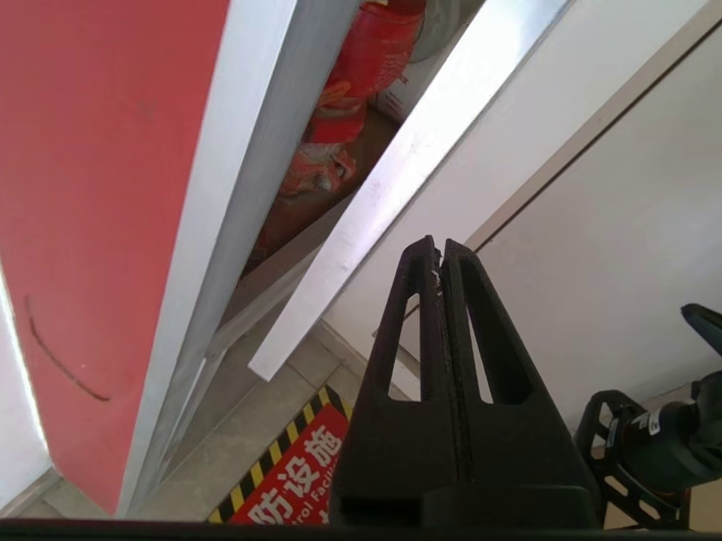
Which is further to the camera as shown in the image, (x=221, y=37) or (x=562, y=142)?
(x=562, y=142)

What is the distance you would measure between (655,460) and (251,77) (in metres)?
0.551

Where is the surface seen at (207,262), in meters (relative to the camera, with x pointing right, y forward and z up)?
(-0.083, 0.279, 0.004)

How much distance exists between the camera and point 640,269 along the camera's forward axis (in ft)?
2.895

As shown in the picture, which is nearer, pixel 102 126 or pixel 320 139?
pixel 102 126

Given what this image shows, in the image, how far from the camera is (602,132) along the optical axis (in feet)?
2.535

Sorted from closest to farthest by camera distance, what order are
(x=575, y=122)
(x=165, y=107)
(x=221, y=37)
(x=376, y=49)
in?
(x=221, y=37), (x=165, y=107), (x=376, y=49), (x=575, y=122)

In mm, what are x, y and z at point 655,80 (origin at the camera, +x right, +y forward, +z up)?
(421, 693, 273)

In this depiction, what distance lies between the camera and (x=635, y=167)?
783mm

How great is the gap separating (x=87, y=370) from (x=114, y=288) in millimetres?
186

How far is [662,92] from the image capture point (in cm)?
70.1

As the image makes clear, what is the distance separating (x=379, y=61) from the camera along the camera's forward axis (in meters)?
0.378

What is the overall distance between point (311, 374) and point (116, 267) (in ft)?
4.541

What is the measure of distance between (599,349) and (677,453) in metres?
0.578

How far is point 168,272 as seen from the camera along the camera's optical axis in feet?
1.008

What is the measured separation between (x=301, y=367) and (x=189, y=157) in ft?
4.854

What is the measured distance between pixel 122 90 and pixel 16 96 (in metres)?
0.095

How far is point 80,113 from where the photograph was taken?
0.266 metres

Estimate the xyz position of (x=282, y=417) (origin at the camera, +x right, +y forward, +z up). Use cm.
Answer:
(-24.0, 155.5, -45.3)

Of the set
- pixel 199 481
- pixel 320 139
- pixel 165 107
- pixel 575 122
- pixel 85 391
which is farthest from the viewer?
pixel 199 481

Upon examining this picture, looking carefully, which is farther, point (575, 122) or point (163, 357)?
point (575, 122)

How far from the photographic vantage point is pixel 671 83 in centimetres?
69.0

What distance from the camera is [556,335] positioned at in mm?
1067
